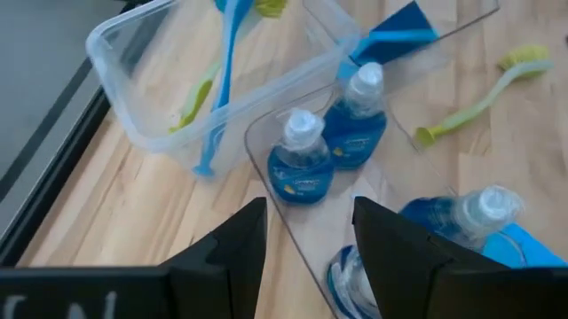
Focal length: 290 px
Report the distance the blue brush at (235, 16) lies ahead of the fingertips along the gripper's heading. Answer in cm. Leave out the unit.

27.3

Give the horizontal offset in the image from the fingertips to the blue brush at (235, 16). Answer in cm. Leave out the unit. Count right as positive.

-7.0

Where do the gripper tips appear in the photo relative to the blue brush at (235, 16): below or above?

below

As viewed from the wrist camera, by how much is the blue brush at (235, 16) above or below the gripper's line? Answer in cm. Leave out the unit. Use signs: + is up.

+10.2

